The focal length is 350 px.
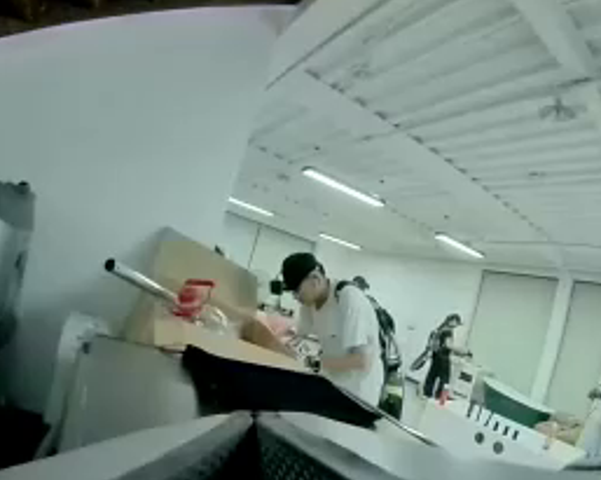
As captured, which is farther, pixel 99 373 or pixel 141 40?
pixel 141 40

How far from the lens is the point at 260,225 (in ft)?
18.005

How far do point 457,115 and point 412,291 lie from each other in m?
3.946

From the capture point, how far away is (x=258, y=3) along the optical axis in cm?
163.7

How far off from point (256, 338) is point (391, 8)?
165.9 cm

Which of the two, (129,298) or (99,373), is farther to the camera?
(129,298)

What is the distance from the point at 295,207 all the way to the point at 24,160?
4233mm

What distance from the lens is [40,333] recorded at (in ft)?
4.153

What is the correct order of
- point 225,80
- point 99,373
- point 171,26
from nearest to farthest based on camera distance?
point 99,373 → point 171,26 → point 225,80

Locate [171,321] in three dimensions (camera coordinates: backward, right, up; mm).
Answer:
(-907, -348, -226)

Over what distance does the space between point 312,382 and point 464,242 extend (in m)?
5.427

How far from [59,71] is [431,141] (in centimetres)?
293.9

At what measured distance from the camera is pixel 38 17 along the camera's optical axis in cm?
109.0

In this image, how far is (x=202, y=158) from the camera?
1.686m

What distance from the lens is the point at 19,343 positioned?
3.980 ft

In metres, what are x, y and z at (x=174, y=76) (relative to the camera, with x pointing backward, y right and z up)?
(-1.519, -0.585, 0.787)

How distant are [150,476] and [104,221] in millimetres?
1580

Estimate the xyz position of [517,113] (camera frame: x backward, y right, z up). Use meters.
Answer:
(-2.344, 1.598, 0.906)

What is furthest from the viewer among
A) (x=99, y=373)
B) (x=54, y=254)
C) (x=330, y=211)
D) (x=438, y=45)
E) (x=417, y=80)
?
(x=330, y=211)

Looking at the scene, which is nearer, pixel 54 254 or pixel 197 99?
pixel 54 254

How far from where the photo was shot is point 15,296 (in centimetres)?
91.4

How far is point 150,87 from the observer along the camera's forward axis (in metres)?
1.455

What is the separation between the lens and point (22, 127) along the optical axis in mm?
1138
